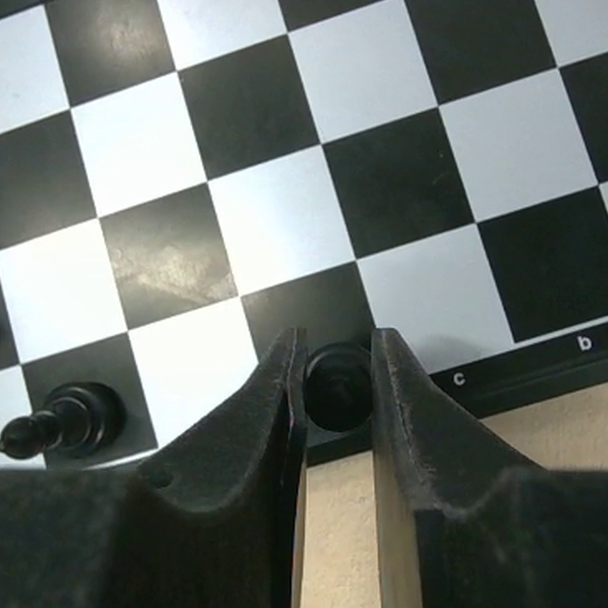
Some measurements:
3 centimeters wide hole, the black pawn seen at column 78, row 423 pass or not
Yes.

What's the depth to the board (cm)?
19.2 centimeters.

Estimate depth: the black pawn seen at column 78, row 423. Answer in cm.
17.9 centimeters.

